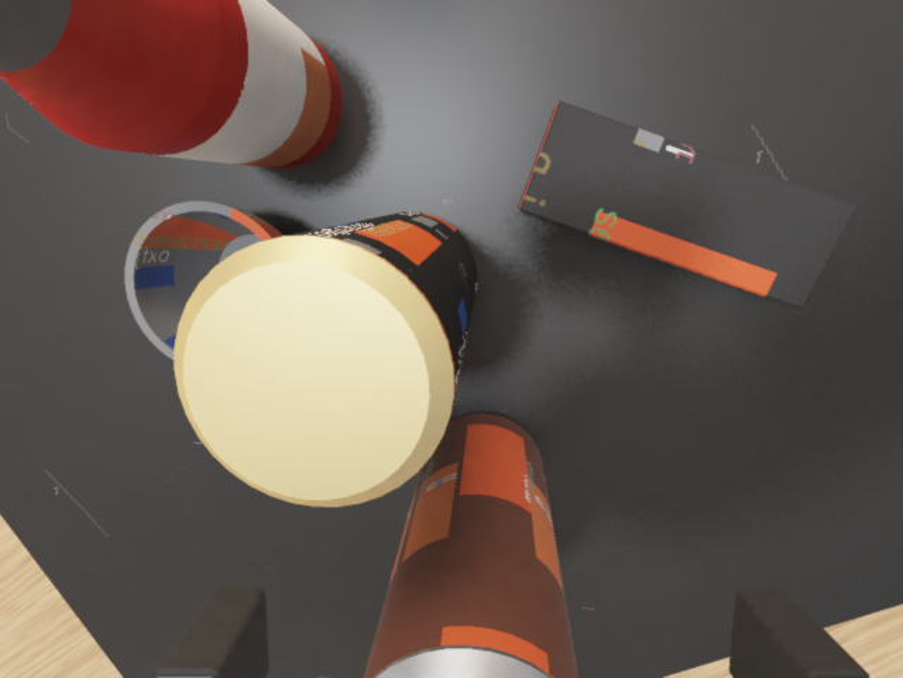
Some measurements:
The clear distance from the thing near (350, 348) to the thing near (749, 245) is 0.024 m.
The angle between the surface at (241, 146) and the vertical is 0 deg.
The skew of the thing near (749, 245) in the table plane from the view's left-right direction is 19 deg.
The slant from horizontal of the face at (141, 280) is 83 deg.
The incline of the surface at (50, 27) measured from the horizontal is 90 deg.
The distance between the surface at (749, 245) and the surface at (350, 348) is 0.162 m.
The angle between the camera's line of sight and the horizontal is 74 deg.
